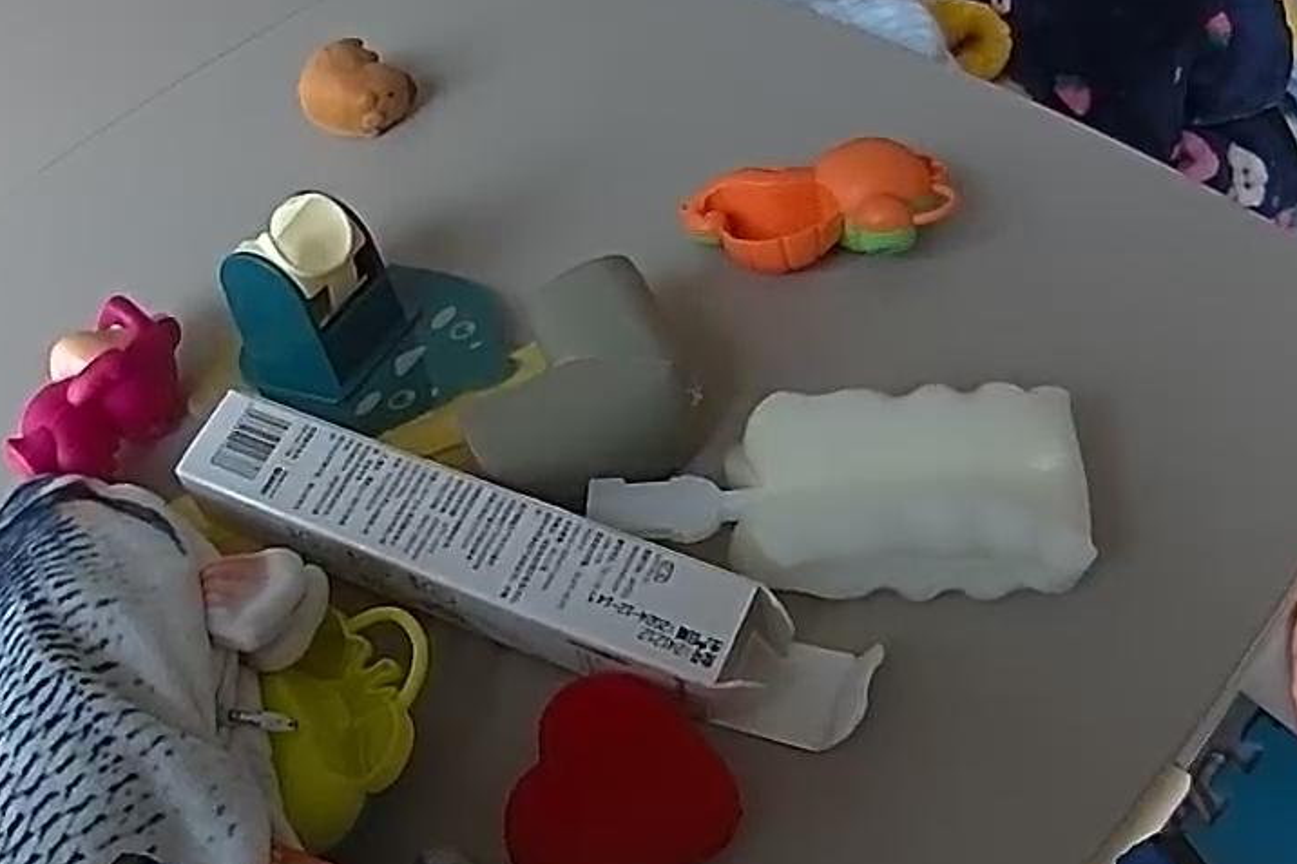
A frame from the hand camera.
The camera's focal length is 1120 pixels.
How long do you think the white sponge at pixel (921, 488) is in inches? Return JSON.
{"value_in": 4.5}
Give me the direct distance from the long white carton at pixel (477, 533) to the red heart at pixel (625, 787). (in inches) Return JSON.
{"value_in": 2.5}
How wide is the white sponge at pixel (921, 488) where the fingers would close on it in inches? Return JSON.
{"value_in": 1.9}
